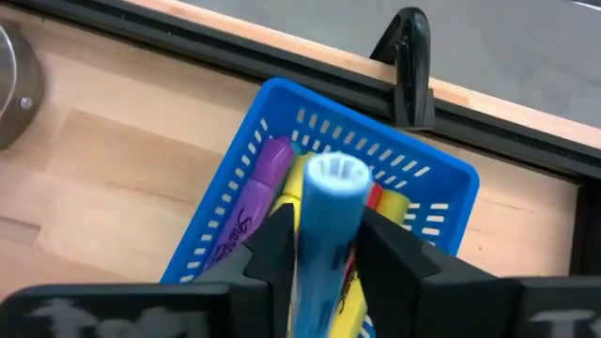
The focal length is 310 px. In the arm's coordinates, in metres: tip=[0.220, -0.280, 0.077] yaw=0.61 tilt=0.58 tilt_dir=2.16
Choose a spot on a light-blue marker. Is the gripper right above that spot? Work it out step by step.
Light-blue marker: at (323, 245)
Going straight down, the gripper lands at: (328, 218)
Gap right in the picture ≈ -0.004 m
Gap up in the picture ≈ -0.008 m
Picture right, in the arm's axes = (cos(yaw), sin(yaw)) = (cos(0.61), sin(0.61)) = (0.820, 0.573)
Picture up, in the arm's axes = (-sin(yaw), cos(yaw)) = (-0.573, 0.820)
Move = gap right × picture right + gap up × picture up = -0.004 × (0.820, 0.573) + (-0.008) × (-0.573, 0.820) = (0.001, -0.009) m
Goal = tip + move = (0.220, -0.280) + (0.001, -0.009) = (0.221, -0.289) m
Distance to move = √(0.001² + (-0.009)²) = 0.009 m
Lined up (within 0.02 m)? 0.009 < 0.02, so yes
